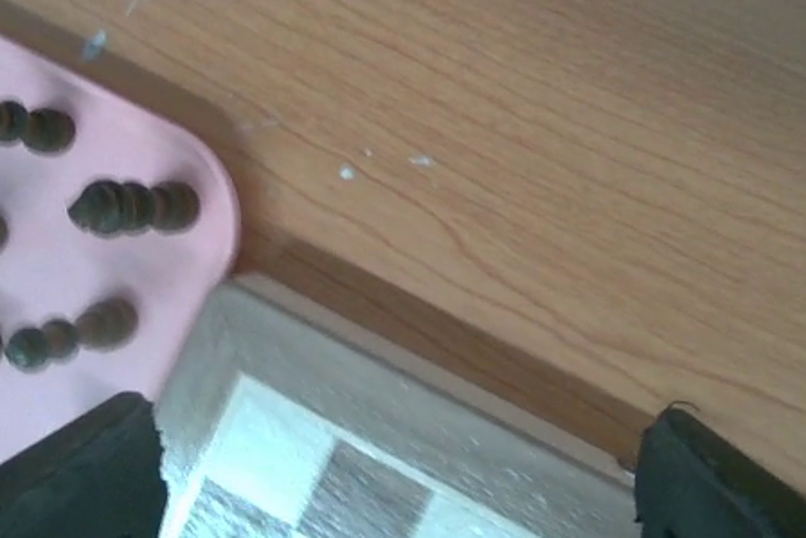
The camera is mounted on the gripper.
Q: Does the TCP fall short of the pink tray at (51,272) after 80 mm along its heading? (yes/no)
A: yes
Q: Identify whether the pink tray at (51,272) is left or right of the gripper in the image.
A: left
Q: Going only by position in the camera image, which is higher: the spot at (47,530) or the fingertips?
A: the fingertips
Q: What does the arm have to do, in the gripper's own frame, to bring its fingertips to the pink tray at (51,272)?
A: 123 mm left, 58 mm down, 132 mm forward
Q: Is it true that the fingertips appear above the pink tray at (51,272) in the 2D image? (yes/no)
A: no
